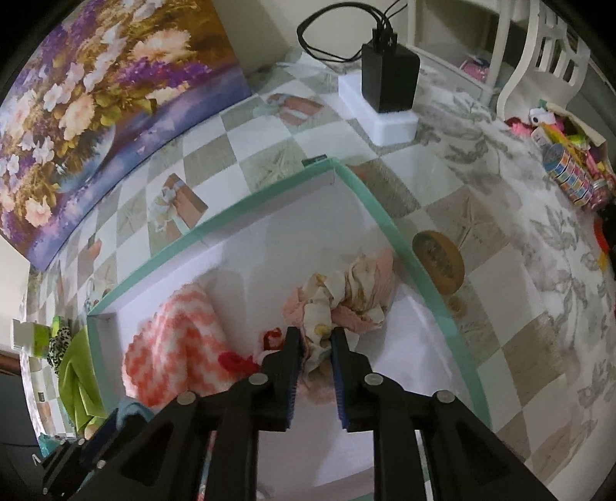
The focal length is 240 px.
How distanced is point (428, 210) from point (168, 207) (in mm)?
257

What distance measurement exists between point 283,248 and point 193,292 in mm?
76

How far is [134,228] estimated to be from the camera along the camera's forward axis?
0.220 meters

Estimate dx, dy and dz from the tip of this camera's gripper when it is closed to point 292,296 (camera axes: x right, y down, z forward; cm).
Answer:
(-1.2, -2.3, 0.5)

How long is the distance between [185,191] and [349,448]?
27.9 cm

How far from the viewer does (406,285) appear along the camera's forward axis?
15.6 cm

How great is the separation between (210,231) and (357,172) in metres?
0.137

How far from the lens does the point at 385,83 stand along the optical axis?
5.71 inches

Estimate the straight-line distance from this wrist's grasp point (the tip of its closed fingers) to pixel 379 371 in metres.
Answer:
0.056

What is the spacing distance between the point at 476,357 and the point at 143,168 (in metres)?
0.448

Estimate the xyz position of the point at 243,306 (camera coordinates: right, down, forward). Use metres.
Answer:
(-0.051, 0.026, 0.171)

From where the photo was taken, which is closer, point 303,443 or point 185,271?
point 303,443

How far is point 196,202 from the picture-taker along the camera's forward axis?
211 mm

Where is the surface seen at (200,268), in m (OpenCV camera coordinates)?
(-0.095, -0.002, 0.185)

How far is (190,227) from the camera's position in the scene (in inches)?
7.98

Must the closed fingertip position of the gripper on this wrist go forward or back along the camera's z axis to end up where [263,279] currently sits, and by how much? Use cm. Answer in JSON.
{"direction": "forward", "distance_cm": 4.5}

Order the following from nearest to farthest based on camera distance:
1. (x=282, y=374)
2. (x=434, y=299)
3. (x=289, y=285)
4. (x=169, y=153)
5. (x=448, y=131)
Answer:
(x=282, y=374) → (x=434, y=299) → (x=289, y=285) → (x=448, y=131) → (x=169, y=153)

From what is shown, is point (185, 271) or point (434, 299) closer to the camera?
point (434, 299)

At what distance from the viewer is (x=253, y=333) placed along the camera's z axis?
0.537 feet

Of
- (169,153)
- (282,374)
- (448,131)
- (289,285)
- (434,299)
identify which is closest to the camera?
(282,374)

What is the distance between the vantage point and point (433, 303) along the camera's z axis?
0.132m

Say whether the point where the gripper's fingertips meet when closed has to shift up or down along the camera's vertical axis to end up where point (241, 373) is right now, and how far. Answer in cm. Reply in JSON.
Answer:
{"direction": "down", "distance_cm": 2.9}

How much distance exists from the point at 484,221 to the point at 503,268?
4.4 centimetres

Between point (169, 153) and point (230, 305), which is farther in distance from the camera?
point (169, 153)

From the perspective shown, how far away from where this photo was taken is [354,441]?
0.132 m

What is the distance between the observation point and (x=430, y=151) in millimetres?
195

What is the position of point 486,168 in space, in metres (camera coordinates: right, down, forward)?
(0.185, -0.109, 0.182)
